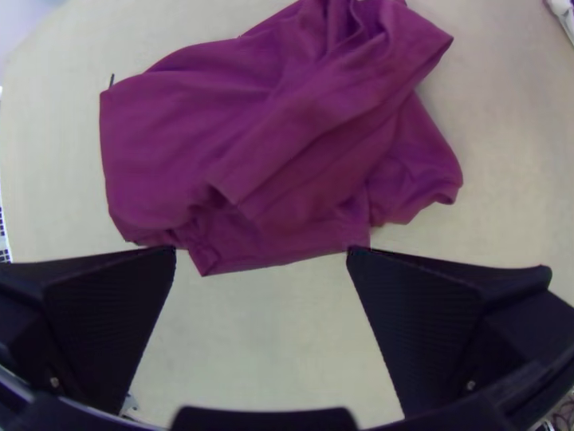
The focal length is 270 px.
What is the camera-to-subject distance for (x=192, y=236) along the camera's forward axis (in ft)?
0.762

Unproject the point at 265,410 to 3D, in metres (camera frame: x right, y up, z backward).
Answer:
(-0.022, -0.254, -0.287)

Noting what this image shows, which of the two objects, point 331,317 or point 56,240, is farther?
point 56,240

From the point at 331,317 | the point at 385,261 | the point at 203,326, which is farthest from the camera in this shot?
the point at 203,326

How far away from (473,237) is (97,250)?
405 mm

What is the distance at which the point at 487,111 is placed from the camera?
0.178 metres

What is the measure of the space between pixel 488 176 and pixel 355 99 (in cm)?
14.8

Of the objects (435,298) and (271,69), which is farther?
(271,69)

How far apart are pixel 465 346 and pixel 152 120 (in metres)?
0.233

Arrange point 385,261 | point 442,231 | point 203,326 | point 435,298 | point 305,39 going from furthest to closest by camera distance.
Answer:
point 203,326 → point 442,231 → point 305,39 → point 385,261 → point 435,298

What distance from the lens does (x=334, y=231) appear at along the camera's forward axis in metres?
0.202

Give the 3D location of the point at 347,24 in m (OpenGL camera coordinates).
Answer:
(0.045, 0.129, -0.152)

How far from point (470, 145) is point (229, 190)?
197mm

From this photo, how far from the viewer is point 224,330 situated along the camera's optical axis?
26.5 centimetres

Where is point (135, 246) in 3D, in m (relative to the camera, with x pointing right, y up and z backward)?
(-0.162, -0.037, -0.262)

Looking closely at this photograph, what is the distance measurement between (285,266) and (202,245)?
0.249 feet

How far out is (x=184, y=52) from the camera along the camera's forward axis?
175mm

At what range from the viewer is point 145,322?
0.077 meters

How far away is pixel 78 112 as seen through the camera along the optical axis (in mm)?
246

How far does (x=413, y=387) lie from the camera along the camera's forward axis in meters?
0.066

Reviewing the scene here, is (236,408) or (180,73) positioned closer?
(180,73)

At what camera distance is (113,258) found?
6.5 centimetres

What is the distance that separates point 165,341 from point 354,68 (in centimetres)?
33.9
